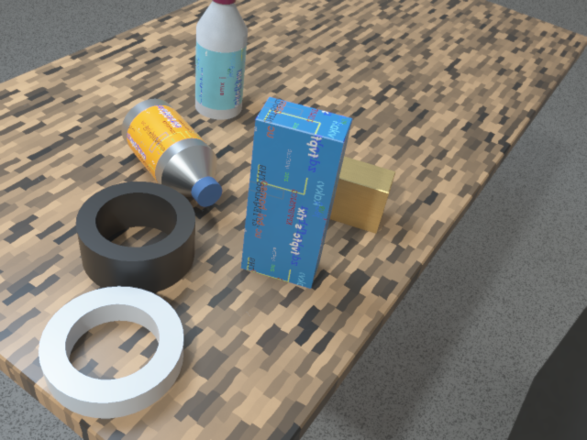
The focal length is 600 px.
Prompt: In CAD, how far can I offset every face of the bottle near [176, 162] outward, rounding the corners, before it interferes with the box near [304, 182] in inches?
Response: About 2.2 inches

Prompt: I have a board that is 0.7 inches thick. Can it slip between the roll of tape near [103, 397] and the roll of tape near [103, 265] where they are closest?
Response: No

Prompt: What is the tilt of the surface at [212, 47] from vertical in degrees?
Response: About 0 degrees

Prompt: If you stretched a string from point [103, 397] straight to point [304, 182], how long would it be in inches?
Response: About 9.3 inches

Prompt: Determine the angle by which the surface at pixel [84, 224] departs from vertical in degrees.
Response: About 90 degrees

